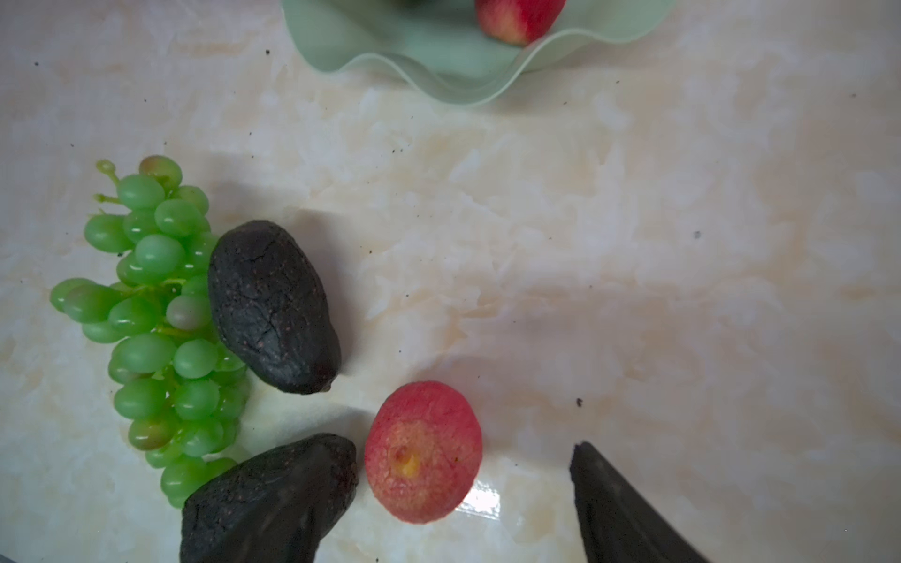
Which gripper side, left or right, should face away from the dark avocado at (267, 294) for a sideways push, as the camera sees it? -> right
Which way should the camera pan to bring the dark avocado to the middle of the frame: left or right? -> left
